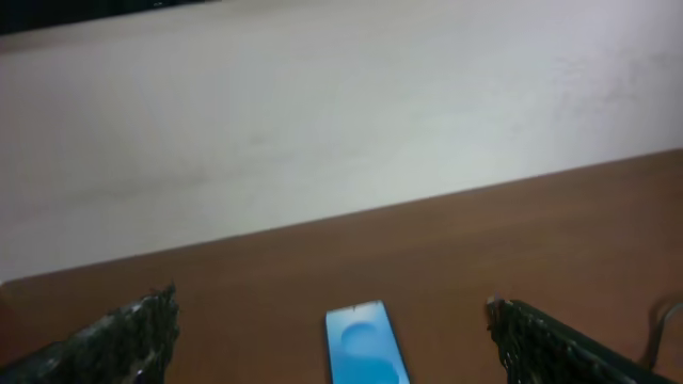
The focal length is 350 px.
Does the end effector need a leftward or rightward shift to align with the phone?
Right.

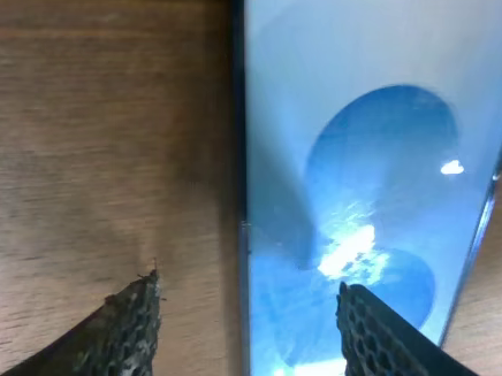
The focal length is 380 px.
Does the end effector need a leftward or rightward shift to align with the phone?
Right.

